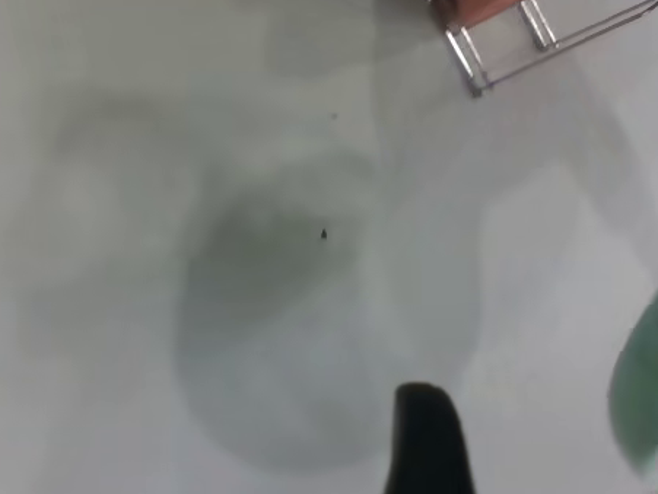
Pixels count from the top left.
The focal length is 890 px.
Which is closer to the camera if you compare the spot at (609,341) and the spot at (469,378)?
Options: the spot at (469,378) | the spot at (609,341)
the spot at (469,378)

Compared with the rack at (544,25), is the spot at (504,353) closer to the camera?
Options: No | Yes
Yes

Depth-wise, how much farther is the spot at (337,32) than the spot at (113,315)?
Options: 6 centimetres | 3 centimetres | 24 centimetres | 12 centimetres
12 centimetres

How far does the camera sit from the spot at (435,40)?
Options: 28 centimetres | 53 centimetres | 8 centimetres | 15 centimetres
53 centimetres

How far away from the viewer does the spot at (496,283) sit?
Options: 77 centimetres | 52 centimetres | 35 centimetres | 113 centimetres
52 centimetres

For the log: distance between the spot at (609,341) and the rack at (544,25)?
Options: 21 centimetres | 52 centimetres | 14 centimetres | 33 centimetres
21 centimetres

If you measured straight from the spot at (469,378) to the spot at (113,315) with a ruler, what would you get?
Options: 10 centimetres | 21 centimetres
21 centimetres

